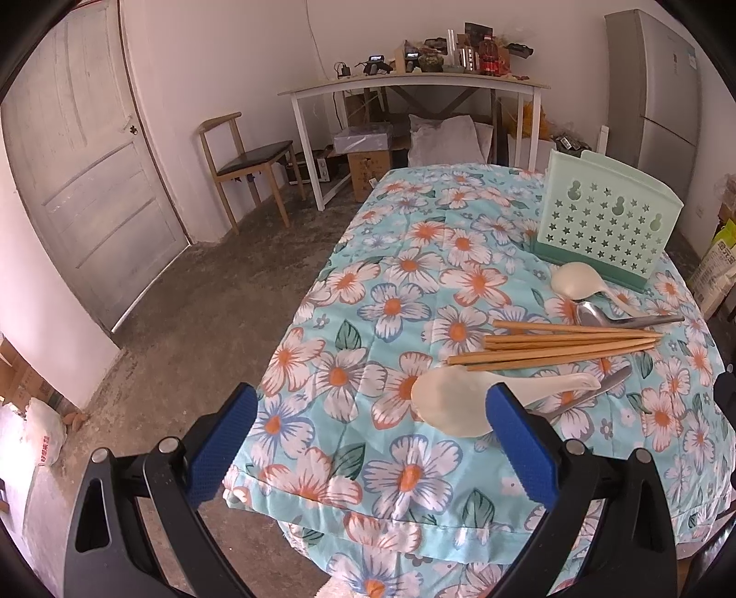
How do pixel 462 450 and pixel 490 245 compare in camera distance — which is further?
pixel 490 245

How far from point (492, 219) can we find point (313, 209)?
1348 mm

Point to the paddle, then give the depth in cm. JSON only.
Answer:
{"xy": [456, 400], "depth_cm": 19.4}

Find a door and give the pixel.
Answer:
[88,152]

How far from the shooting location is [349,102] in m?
1.517

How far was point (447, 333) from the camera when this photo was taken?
0.236 m

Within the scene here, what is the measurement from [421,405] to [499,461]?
70 millimetres

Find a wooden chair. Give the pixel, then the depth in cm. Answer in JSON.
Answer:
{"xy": [251, 159], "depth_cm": 122.7}

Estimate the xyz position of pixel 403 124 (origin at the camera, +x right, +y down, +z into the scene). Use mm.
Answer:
(209, -1107, 1423)

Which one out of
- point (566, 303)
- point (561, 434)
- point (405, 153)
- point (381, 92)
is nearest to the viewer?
point (561, 434)

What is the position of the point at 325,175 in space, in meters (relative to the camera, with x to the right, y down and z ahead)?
(-0.290, -0.923, 1.780)

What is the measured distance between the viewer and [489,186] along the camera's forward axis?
408 mm

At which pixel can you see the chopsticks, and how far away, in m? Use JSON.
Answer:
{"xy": [561, 345], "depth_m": 0.209}

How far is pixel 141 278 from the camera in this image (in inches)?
48.16

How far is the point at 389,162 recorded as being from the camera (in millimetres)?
1318

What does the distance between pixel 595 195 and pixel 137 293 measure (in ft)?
6.050

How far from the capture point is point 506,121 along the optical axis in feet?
4.696

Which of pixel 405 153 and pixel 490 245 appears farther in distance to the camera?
pixel 405 153

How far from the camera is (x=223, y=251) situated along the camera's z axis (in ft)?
4.494

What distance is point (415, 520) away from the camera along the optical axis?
14.7 cm

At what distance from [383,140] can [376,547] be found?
1.485 m
